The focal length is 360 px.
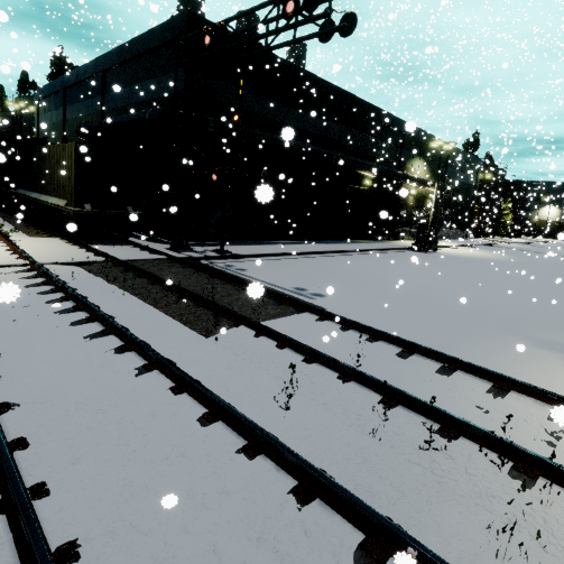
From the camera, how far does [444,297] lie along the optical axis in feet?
43.9

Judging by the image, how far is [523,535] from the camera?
346 centimetres

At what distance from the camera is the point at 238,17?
11576 millimetres

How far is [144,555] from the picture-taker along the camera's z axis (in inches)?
117

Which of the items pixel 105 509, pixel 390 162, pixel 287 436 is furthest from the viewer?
pixel 390 162

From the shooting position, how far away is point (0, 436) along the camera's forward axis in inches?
151

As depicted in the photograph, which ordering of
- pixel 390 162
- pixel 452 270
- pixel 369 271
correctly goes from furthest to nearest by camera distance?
pixel 390 162, pixel 452 270, pixel 369 271

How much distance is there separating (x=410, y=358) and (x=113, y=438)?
5372 millimetres

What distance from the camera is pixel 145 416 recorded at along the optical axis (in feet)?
15.3

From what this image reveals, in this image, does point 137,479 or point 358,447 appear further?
point 358,447

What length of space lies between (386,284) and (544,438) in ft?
33.3

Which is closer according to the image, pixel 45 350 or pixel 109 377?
pixel 109 377

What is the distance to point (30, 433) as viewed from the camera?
4163 millimetres

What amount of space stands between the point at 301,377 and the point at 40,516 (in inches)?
147

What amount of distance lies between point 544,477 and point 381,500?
6.68 ft

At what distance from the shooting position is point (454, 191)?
141ft

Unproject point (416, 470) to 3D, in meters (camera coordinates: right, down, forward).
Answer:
(1.55, 2.13, 4.19)

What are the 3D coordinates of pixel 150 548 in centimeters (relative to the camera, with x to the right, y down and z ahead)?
(-102, 208, 304)

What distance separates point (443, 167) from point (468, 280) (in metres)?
27.0

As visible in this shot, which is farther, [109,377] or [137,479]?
[109,377]

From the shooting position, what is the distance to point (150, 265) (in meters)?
13.1

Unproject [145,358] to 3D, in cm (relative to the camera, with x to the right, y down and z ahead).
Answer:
(-221, 121, 607)

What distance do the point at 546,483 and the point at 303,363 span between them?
3710 millimetres
